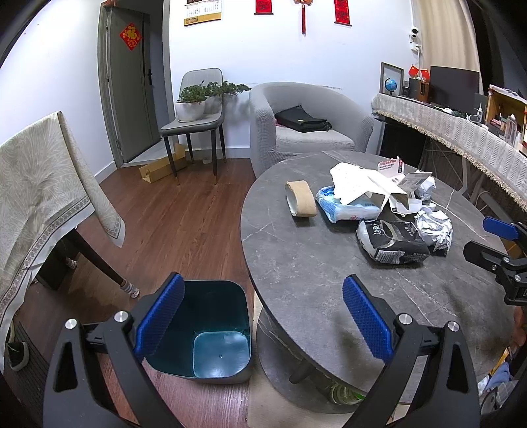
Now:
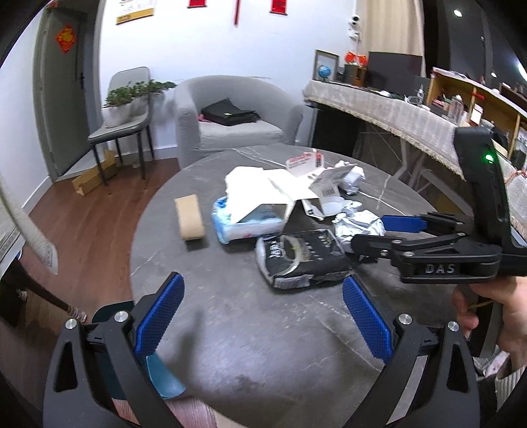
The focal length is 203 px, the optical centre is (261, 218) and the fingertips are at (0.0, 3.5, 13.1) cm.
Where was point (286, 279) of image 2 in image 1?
[386, 251]
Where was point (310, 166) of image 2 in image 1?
[394, 171]
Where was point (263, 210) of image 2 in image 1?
[364, 198]
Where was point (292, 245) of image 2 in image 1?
[388, 228]
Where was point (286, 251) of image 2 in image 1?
[385, 231]
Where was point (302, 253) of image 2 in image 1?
[396, 234]
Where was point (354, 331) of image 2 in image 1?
[430, 306]
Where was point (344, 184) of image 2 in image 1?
[419, 191]
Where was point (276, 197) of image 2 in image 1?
[376, 189]
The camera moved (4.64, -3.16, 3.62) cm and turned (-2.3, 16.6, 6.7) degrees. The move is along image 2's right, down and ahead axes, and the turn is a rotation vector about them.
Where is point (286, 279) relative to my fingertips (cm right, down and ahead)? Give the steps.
In image 1: (386, 251)
Lens distortion: large, but it has little effect on this depth
Corrected for the turn = (386, 251) rotated by (2.3, -16.6, -6.7) degrees = (317, 229)
Parallax in y = 229 - 279 = -50 px
Pixels from centre = 229 - 218 = 11 px
Depth = (focal length · move down - pixels from centre · move ahead) / parallax = (203 · (-3.16) - 11 · 3.62) / (-50) = (-641.48 - 39.82) / (-50) = -681.3 / (-50) = 13.6 cm
Right of the camera = (x - centre x) · depth / focal length = (286 - 261) · 13.6 / 203 = 1.7 cm
Down from the camera = (y - centre y) · depth / focal length = (279 - 218) · 13.6 / 203 = 4.1 cm
Offset = (right, down, depth) - fingertips = (1.7, 4.1, 13.6) - (0.0, 3.5, 13.1) = (1.7, 0.6, 0.5) cm
Between the fingers? yes
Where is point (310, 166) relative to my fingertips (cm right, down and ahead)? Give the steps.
In image 1: (394, 171)
Lens distortion: too large to triangulate
Depth by eye ≈ 26.3 cm
Right of the camera ≈ 6.5 cm
Down from the camera ≈ -7.0 cm
Offset = (right, down, depth) - fingertips = (6.5, -7.0, 26.3) - (0.0, 3.5, 13.1) = (6.5, -10.5, 13.2) cm
Between the fingers? no
